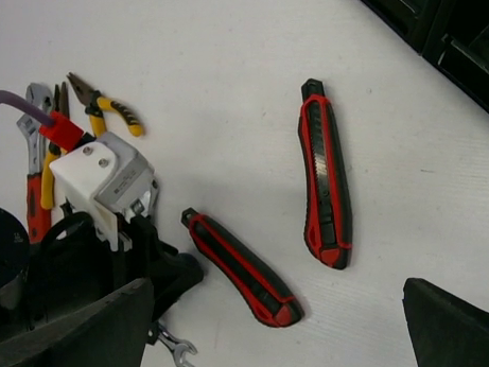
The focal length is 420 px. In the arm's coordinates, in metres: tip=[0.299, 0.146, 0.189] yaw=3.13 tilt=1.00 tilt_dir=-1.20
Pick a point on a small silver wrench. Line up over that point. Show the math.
Small silver wrench: at (178, 347)
Spot straight below the gripper: (410, 265)
Gap right in the image ≈ -0.239 m
Gap up in the image ≈ -0.089 m
Image right, in the arm's axes = (cos(yaw), sin(yaw)) = (cos(3.13), sin(3.13)) = (-1.000, 0.012)
Image up, in the arm's axes = (-sin(yaw), cos(yaw)) = (-0.012, -1.000)
Move = gap right × image right + gap up × image up = -0.239 × (-1.000, 0.012) + (-0.089) × (-0.012, -1.000) = (0.240, 0.086) m
New position = tip + move = (0.299, 0.146) + (0.240, 0.086) = (0.539, 0.232) m
Distance to move = √(0.240² + 0.086²) = 0.255 m
Already lined up (within 0.02 m)? 0.255 ≥ 0.02, so no
